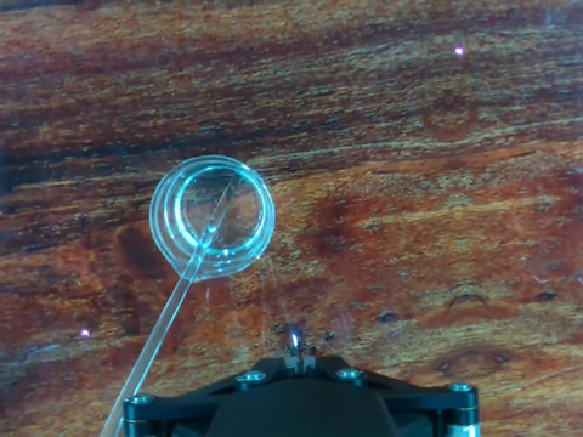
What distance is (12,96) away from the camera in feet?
1.55

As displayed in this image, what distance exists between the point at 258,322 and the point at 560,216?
0.30 m

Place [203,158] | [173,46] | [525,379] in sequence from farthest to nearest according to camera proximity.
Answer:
[525,379]
[173,46]
[203,158]

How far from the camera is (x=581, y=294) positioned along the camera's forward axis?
51.4 cm

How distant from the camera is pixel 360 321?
1.662ft

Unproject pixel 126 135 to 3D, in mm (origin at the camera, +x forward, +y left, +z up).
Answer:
(481, 142, 72)

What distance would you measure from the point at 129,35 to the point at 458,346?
0.41 metres

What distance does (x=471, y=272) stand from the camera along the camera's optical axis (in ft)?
1.66

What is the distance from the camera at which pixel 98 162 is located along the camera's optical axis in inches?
18.98

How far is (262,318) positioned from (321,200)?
0.12m

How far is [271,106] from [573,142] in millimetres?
279

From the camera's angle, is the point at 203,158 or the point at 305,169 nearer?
the point at 203,158

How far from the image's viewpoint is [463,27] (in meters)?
0.49

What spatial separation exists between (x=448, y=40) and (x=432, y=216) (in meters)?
0.16

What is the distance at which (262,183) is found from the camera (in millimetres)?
470

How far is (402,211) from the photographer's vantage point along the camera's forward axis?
49.9 centimetres

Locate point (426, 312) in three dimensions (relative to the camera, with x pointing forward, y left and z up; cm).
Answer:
(50.9, -12.7, -8.8)

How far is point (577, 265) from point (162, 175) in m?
0.39

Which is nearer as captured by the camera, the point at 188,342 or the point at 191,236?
the point at 191,236

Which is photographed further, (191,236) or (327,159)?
(327,159)

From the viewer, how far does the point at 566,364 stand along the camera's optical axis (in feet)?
1.71

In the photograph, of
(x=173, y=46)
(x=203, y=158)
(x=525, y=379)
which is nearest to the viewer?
(x=203, y=158)

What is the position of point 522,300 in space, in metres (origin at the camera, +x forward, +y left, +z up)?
(0.512, -0.218, -0.077)
